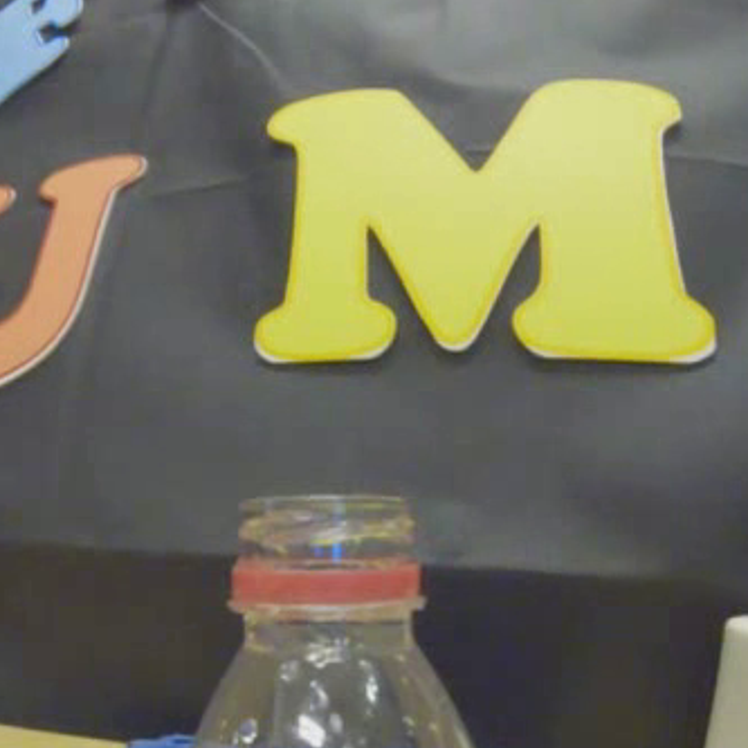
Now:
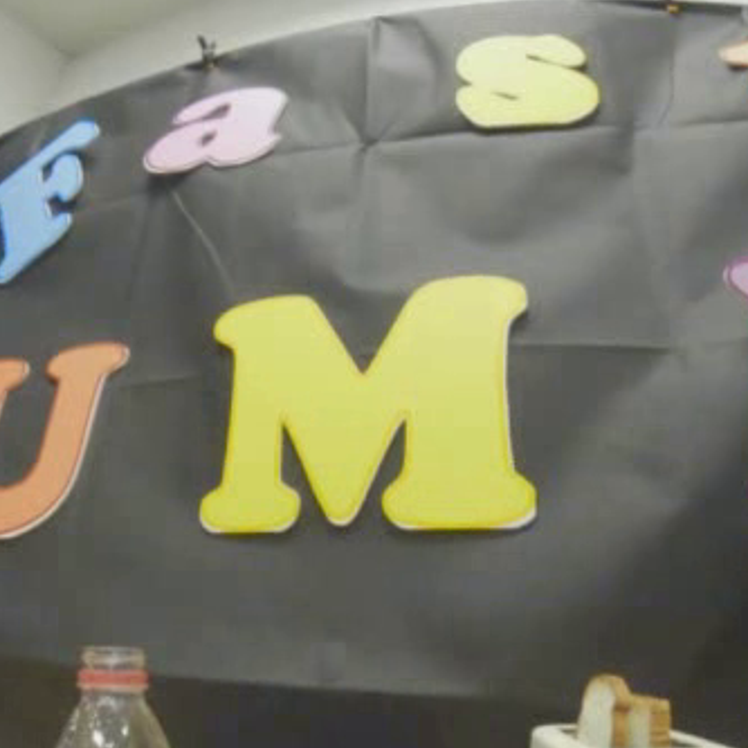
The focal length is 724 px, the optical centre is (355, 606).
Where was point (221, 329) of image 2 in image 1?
[276, 125]
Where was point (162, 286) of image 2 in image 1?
[191, 92]
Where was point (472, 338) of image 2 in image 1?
[618, 141]
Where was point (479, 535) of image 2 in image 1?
[645, 370]
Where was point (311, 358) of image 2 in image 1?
[403, 154]
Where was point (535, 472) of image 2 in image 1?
[711, 299]
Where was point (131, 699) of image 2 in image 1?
[425, 584]
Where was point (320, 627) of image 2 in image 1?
[432, 486]
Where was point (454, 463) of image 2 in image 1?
[609, 279]
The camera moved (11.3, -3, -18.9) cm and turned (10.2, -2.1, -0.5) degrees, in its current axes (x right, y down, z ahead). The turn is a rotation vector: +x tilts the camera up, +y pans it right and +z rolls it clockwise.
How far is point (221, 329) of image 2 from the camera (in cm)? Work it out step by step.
In image 1: (276, 125)
Lens distortion: too large to triangulate
Depth by eye ≈ 81.6 cm
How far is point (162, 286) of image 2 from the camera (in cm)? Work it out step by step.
In image 1: (191, 92)
Lens distortion: too large to triangulate
Depth by eye ≈ 87.0 cm
